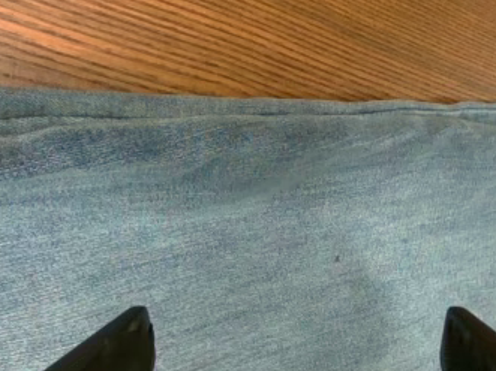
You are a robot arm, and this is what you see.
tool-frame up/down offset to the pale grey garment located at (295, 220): Down by 1.7 in.
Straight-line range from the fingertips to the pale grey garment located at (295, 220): 4.4 in.
